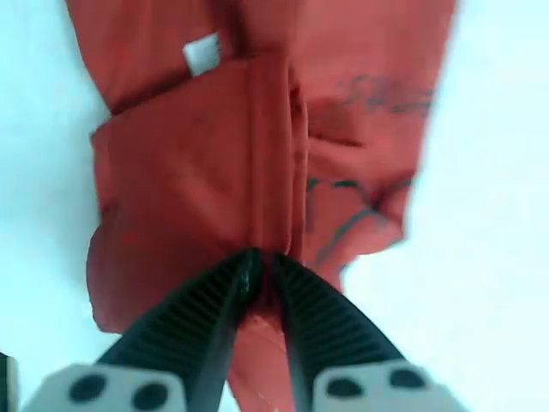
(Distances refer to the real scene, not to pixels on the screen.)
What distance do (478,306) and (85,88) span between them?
0.229 m

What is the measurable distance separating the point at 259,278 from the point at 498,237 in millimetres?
139

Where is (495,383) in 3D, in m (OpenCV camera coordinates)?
(0.130, 0.108, 0.237)

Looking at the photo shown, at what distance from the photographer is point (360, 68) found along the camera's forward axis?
0.514 ft

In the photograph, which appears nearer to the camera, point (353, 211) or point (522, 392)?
point (353, 211)

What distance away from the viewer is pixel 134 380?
73 mm

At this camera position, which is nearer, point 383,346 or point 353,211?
point 383,346

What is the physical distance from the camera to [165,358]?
8.4 cm

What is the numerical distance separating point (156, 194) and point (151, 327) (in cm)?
7.1

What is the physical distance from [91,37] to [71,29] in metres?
0.012

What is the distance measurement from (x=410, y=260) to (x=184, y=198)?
12.4cm

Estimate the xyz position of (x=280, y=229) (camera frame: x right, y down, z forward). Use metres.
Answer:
(-0.001, 0.009, 0.142)

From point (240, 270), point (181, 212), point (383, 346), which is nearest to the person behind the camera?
point (383, 346)

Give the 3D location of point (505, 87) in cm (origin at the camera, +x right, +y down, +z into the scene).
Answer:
(10.0, -5.3, 17.5)

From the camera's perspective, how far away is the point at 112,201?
16.7cm

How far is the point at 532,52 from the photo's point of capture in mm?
169

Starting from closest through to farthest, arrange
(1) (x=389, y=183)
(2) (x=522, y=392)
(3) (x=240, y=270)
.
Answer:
(3) (x=240, y=270)
(1) (x=389, y=183)
(2) (x=522, y=392)

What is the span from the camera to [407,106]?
0.539ft

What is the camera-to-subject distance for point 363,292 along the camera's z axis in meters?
0.213

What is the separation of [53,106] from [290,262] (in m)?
0.133

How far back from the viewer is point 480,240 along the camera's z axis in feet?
0.662

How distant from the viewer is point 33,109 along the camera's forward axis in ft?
0.577

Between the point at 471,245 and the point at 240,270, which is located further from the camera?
the point at 471,245
